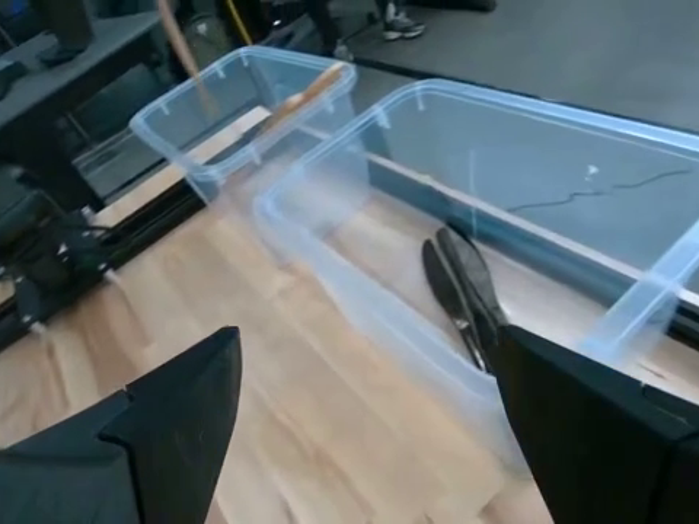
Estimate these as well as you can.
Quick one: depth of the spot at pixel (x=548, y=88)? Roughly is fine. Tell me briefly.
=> Approximately 2172 mm.
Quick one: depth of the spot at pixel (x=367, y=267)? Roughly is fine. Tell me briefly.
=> Approximately 488 mm.
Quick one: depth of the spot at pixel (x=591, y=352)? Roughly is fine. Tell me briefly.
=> Approximately 196 mm.
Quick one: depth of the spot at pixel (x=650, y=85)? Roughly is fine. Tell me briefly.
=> Approximately 1958 mm.
